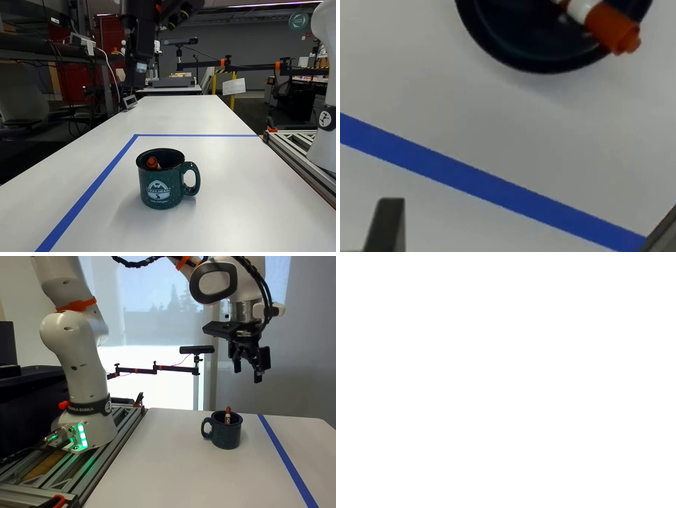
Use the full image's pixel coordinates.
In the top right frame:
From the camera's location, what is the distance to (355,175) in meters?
0.412

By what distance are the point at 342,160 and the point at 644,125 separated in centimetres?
23.1

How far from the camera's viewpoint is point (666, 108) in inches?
16.84

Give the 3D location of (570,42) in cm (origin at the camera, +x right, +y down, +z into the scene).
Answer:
(3.3, -4.5, 30.3)

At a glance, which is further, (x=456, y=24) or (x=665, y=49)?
(x=665, y=49)

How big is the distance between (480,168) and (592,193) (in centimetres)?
9.7

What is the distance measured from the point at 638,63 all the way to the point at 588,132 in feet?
0.203

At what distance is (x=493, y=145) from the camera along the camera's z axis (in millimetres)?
419

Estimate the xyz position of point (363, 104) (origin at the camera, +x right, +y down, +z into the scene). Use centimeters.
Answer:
(-10.4, -1.6, 38.6)

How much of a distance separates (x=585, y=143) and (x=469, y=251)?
0.443ft

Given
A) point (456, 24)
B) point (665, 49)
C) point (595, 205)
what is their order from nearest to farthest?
point (456, 24) < point (665, 49) < point (595, 205)

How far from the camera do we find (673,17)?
394 mm

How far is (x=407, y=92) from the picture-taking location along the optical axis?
0.387m

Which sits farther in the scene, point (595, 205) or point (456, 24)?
point (595, 205)

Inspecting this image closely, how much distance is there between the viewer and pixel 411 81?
38.3 centimetres

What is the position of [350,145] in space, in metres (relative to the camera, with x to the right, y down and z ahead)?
(-0.117, 0.014, 0.399)

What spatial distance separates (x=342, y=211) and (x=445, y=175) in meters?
0.088

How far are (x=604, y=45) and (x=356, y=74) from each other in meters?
0.174

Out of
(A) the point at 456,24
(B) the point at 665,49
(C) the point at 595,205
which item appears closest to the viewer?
(A) the point at 456,24

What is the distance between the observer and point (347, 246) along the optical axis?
1.449 ft

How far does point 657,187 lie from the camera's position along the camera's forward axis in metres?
0.462

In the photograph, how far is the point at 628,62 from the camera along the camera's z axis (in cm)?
40.4
